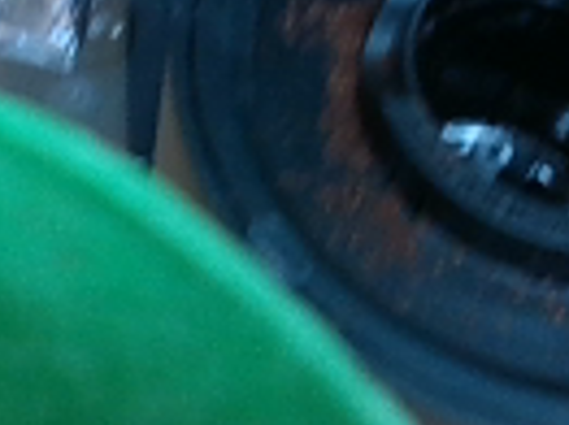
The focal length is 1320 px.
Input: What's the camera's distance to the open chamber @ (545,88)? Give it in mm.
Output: Somewhere near 245 mm.
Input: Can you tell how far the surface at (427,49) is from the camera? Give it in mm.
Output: 221 mm.
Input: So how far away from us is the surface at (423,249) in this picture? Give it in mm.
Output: That's 194 mm.
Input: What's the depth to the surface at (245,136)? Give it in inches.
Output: That's 7.6 in.
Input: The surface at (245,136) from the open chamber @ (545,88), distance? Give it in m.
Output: About 0.074 m.
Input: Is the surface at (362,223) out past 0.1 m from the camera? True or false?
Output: true
